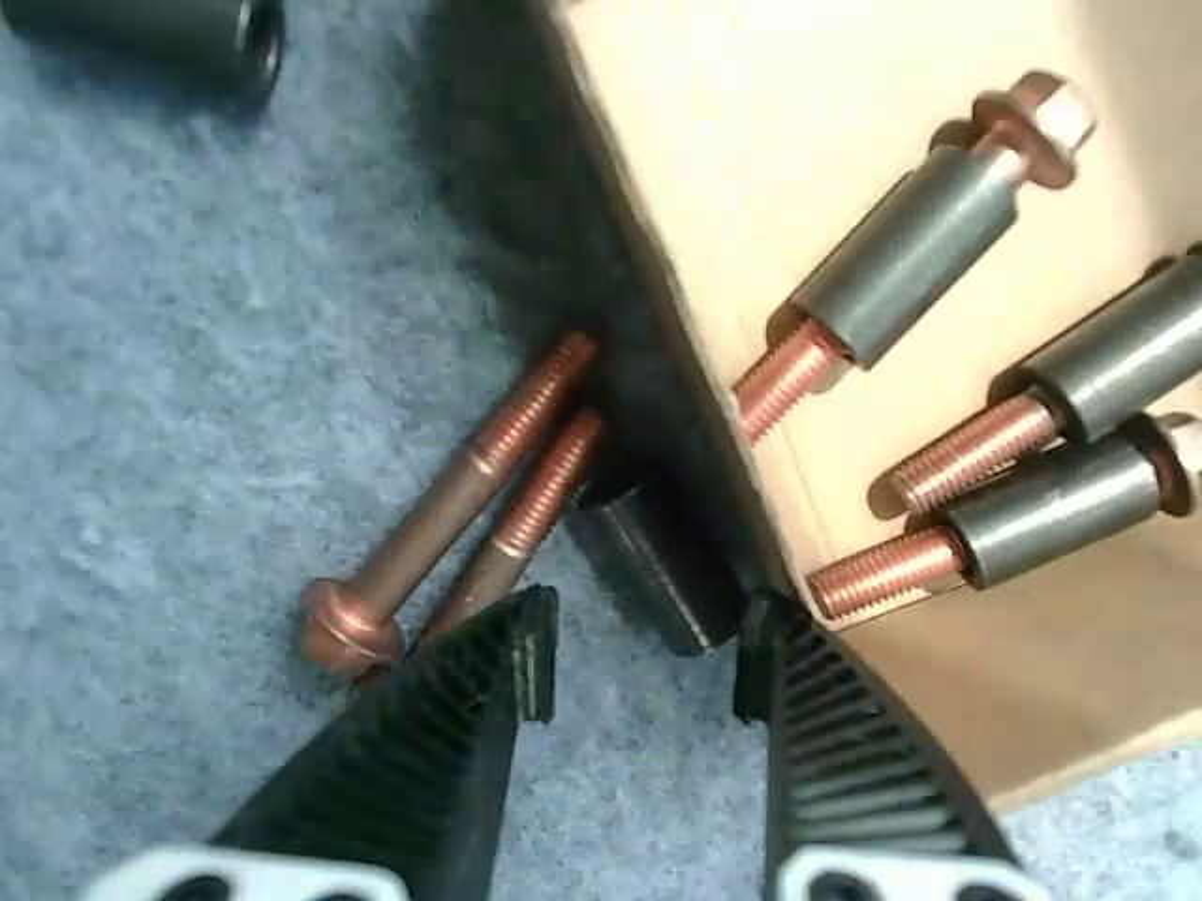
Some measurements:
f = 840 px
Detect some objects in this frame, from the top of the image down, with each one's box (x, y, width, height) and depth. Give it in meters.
1. cardboard box: [533, 0, 669, 809]; 0.144 m
2. copper-colored bolt: [732, 71, 363, 372]; 0.131 m
3. copper-colored bolt: [302, 332, 295, 344]; 0.148 m
4. copper-colored bolt: [888, 392, 173, 120]; 0.153 m
5. copper-colored bolt: [423, 409, 182, 233]; 0.152 m
6. copper-colored bolt: [808, 527, 159, 92]; 0.159 m

